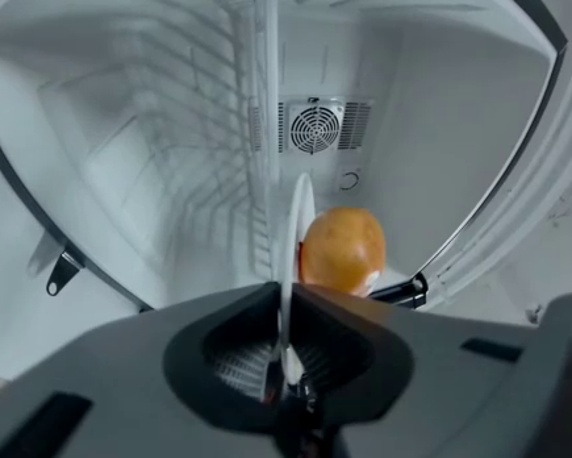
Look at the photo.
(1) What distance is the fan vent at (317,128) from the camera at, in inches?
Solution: 11.2 in
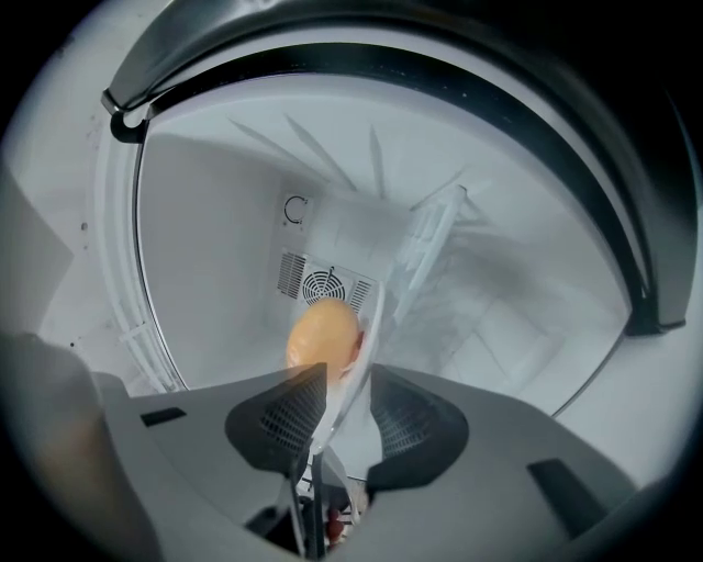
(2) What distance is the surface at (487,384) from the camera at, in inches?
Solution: 6.1 in
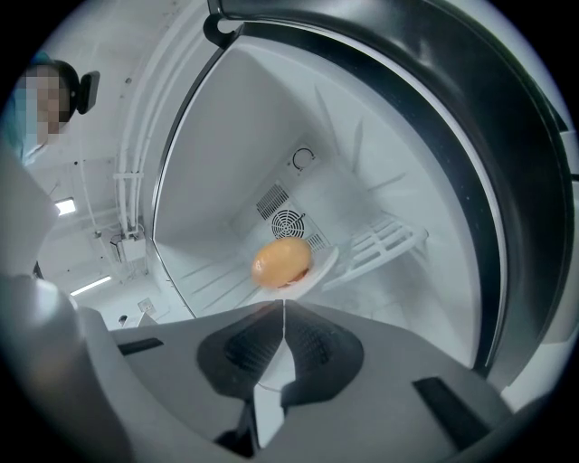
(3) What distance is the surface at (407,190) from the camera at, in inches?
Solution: 2.9 in
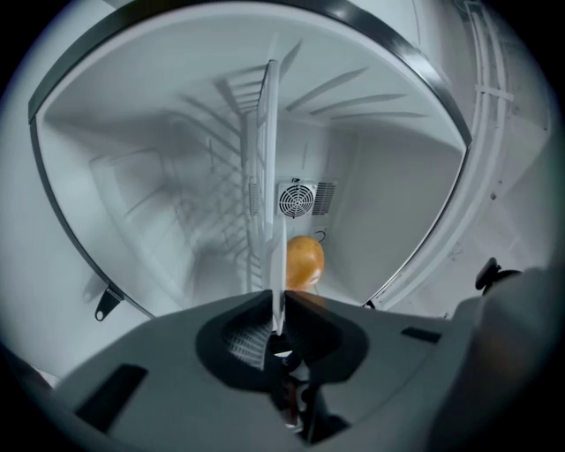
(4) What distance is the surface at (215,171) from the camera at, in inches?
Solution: 9.1 in
